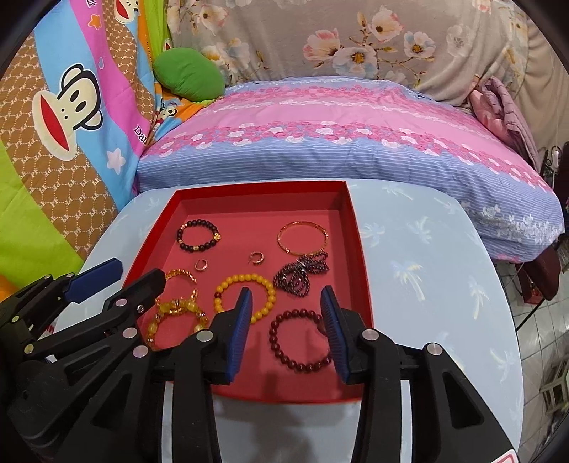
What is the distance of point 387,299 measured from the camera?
20.2cm

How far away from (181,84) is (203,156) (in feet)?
1.704

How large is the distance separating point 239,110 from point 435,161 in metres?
0.558

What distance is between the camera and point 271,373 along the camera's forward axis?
0.166m

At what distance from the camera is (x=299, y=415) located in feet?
0.457

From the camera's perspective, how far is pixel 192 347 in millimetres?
68

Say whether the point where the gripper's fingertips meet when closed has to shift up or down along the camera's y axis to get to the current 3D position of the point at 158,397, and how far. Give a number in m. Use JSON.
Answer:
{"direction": "down", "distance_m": 0.022}

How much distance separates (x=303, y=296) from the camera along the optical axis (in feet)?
0.706

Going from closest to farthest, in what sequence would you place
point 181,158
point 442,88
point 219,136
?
point 181,158
point 219,136
point 442,88

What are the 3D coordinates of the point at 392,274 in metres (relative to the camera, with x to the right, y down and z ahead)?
(0.117, 0.038, 0.220)

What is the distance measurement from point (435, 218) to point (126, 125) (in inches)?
26.25

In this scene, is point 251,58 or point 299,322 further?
point 251,58

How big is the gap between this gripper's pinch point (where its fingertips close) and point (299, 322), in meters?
0.080

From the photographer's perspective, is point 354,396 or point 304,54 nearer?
point 354,396

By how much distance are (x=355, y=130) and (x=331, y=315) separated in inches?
16.93

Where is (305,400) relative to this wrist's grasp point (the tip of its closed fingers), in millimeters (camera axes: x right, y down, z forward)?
(15, 95, 17)

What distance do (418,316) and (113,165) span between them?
22.75 inches

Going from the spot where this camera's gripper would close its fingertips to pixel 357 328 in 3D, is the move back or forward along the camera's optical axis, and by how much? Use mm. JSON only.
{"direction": "back", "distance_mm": 47}

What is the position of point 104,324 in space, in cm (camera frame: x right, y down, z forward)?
(-8.0, 3.7, 6.8)

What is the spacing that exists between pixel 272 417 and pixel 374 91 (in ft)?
3.342

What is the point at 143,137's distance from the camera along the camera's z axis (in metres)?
0.445

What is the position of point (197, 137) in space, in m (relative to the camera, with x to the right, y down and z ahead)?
(-0.212, -0.247, 0.462)

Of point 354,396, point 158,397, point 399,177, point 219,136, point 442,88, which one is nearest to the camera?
point 158,397

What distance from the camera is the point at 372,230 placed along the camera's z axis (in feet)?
0.869

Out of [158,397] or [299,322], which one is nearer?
[158,397]

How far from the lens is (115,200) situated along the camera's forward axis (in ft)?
1.193

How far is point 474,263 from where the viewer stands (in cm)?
21.1
